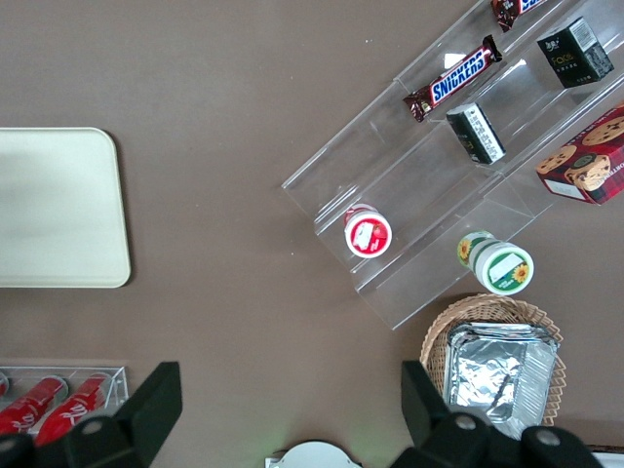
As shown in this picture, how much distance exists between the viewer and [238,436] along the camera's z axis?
0.703 metres

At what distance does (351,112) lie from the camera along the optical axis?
0.561 meters

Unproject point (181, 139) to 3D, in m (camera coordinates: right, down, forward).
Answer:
(-0.202, -0.136, 0.576)

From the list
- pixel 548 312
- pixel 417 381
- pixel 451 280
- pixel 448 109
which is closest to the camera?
pixel 417 381

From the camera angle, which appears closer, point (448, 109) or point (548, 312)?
point (448, 109)

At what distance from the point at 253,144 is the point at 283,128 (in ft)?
0.169

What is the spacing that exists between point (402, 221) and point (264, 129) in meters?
0.250

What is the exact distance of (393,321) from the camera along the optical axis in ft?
1.927

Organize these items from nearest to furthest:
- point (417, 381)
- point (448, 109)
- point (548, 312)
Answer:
point (417, 381), point (448, 109), point (548, 312)

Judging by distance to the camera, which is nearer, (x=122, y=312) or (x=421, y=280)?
(x=421, y=280)

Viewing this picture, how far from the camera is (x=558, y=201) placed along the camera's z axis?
57.7 cm

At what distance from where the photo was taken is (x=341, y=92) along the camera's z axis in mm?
555

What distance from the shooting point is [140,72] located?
1.828 feet

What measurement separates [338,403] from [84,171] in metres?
0.562

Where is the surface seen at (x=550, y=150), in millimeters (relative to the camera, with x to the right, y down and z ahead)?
(324, -112, 544)

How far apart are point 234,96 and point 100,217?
28.5 centimetres

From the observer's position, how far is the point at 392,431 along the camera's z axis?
69.4 centimetres

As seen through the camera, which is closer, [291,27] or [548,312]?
[291,27]

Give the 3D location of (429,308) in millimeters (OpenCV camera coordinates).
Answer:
(185, 128, 641)

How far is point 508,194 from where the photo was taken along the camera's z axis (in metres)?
0.552

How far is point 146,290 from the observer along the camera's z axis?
2.093ft

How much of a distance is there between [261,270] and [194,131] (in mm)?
236

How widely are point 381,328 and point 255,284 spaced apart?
0.221 meters
